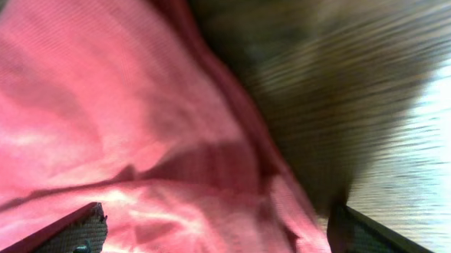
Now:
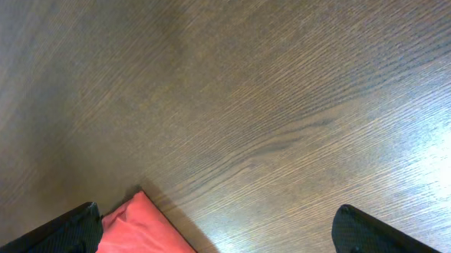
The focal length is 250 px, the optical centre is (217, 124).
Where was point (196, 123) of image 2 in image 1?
out of view
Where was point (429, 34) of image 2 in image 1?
out of view
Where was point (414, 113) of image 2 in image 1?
out of view
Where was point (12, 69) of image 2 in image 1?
out of view
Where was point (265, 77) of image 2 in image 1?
out of view
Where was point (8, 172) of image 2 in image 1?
out of view
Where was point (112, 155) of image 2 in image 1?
out of view
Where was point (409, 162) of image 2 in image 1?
out of view
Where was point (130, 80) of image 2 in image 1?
out of view
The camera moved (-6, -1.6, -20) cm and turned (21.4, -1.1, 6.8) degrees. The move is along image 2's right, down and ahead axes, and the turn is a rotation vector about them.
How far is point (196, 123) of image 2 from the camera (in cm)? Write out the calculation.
In image 1: out of view, so can't triangulate
Depth by eye ≈ 30.2 cm
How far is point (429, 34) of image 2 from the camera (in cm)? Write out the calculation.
In image 1: out of view, so can't triangulate
Depth by eye ≈ 20.7 cm
